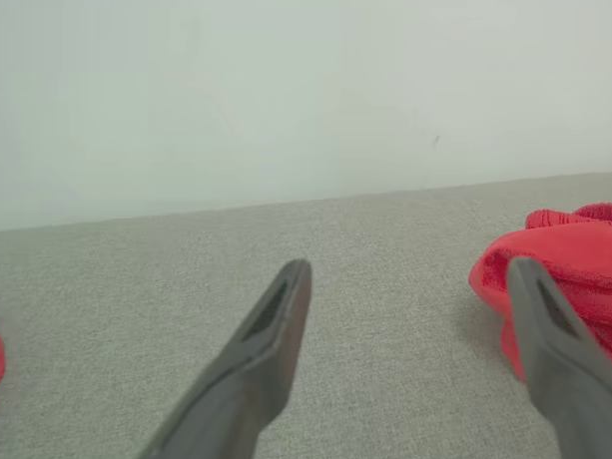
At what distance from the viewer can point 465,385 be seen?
24.1 centimetres

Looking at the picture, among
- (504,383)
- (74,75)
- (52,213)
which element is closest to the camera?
(504,383)

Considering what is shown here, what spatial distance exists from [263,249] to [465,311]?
0.527 feet

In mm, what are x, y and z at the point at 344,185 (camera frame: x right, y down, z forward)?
(53, -57, 628)

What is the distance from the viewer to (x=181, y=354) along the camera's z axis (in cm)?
28.3

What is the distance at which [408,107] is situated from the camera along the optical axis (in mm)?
594

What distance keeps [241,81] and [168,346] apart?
1.173 feet

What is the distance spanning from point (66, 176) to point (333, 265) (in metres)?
0.380

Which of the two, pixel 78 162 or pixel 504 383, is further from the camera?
pixel 78 162

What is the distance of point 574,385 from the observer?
6.8 cm

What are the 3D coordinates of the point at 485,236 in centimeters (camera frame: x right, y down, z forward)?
(14.3, 0.5, 36.7)

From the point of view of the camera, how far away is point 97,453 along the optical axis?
234 millimetres

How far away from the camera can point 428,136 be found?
2.010 ft

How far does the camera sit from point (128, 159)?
59.2 centimetres

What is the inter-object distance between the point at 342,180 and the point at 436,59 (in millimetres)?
185

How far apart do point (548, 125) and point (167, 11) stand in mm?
476

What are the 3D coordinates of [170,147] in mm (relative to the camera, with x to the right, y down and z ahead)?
(-145, -91, 590)

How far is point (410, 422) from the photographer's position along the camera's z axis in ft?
0.742

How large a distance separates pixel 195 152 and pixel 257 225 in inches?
8.32

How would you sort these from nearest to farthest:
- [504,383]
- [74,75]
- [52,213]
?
[504,383] → [74,75] → [52,213]

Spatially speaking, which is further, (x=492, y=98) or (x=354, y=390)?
(x=492, y=98)

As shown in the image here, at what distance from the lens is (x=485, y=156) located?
2.067ft
